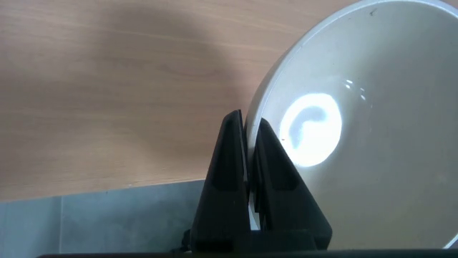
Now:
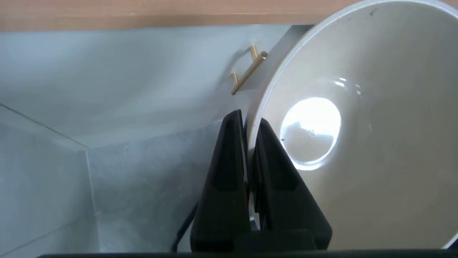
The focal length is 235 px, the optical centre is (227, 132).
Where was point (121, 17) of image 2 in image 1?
[111, 187]
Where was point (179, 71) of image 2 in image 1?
hidden
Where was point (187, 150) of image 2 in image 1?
[167, 199]
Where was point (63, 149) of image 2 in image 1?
[35, 200]
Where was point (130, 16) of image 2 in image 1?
[120, 185]
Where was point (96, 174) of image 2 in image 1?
[67, 218]
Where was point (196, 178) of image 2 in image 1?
[172, 228]
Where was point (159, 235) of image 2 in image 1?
out of view
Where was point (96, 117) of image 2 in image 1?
hidden
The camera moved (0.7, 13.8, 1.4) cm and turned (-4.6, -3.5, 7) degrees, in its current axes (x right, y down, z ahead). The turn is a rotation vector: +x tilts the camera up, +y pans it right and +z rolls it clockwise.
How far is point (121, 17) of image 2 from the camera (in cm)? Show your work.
In image 1: (111, 187)
Lens distortion: small
Corrected for the turn = (111, 187) rotated by (4.6, 3.5, -7) degrees = (136, 178)
Disparity in y = 178 - 17 = 161 px
Pixels from centre = 178 - 132 = 46 px
Depth = (focal length × move down - pixels from centre × move ahead) / disparity = (235 × 13.8 - 46 × 1.4) / 161 = (3243 - 64.4) / 161 = 3178.6 / 161 = 19.7 cm
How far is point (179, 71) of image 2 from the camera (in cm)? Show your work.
In image 1: hidden, so can't triangulate
Depth ≈ 34.5 cm
